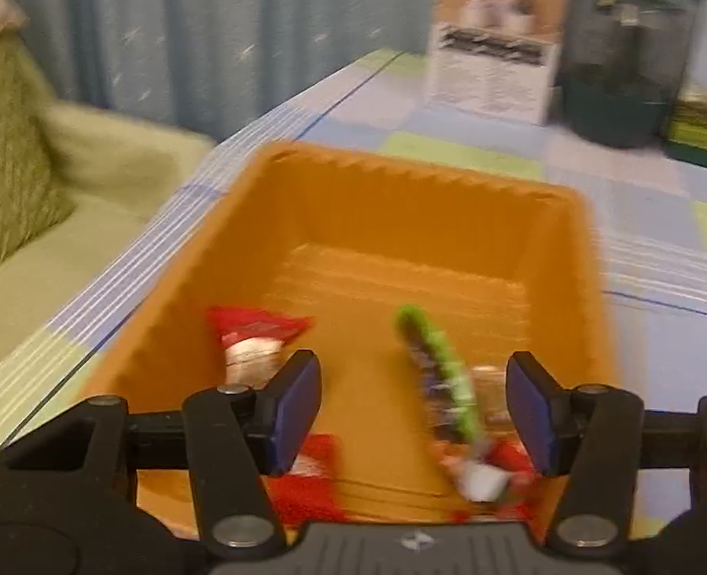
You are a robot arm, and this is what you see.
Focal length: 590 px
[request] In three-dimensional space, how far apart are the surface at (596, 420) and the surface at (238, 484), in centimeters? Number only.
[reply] 6
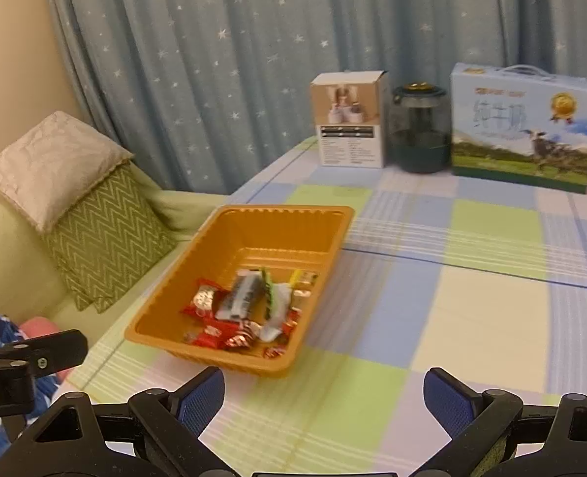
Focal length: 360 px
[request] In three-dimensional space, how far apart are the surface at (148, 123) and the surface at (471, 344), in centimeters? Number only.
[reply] 132
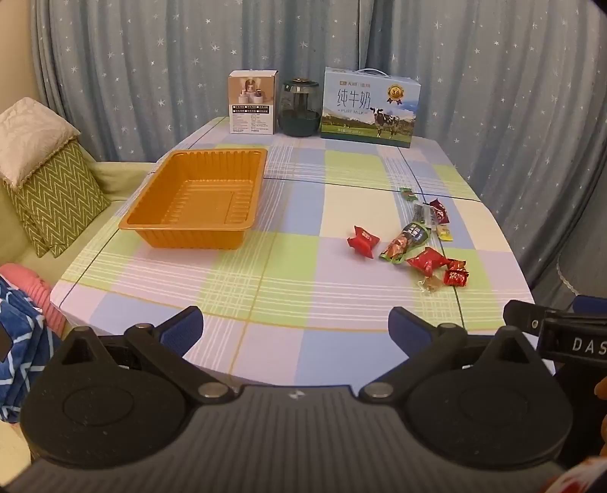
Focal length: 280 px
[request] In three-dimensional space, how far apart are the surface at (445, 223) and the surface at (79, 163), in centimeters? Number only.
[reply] 131
